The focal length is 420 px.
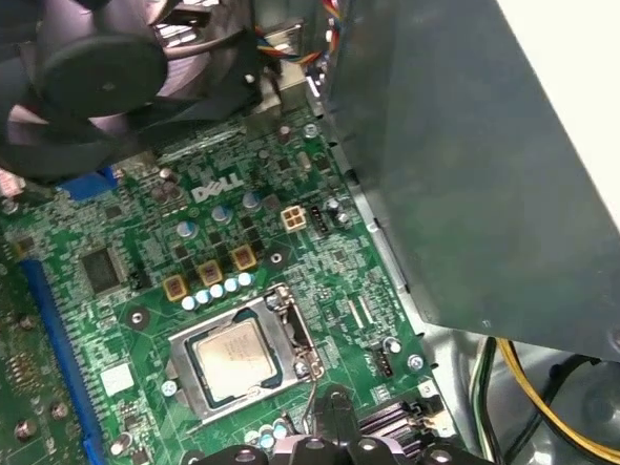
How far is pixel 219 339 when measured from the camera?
200 mm

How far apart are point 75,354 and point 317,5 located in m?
0.197

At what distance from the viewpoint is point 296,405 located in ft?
0.668

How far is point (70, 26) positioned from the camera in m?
0.106

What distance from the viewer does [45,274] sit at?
205 mm

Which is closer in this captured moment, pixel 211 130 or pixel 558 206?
pixel 558 206

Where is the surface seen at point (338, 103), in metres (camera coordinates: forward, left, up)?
(0.211, -0.015, 0.065)

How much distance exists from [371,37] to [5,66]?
112 millimetres

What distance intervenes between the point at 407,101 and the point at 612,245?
7.9 centimetres

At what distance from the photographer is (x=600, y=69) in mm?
81

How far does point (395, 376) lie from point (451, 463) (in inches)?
4.39

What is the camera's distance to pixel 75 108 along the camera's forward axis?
0.417ft

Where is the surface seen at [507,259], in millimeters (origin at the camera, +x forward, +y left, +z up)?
(118, -56, -8)

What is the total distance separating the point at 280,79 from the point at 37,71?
4.34 inches

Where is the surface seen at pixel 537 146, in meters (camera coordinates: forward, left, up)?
(0.088, -0.048, 0.018)

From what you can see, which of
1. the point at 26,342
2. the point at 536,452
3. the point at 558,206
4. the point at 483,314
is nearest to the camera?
the point at 558,206

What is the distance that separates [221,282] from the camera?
8.21 inches

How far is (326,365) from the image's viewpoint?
0.207m

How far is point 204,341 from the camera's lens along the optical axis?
0.200 metres

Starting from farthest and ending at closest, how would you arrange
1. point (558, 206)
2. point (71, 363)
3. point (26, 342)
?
1. point (71, 363)
2. point (26, 342)
3. point (558, 206)

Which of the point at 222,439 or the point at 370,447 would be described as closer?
the point at 370,447

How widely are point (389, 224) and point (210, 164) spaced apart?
0.323 ft

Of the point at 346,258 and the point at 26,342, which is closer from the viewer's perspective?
the point at 26,342
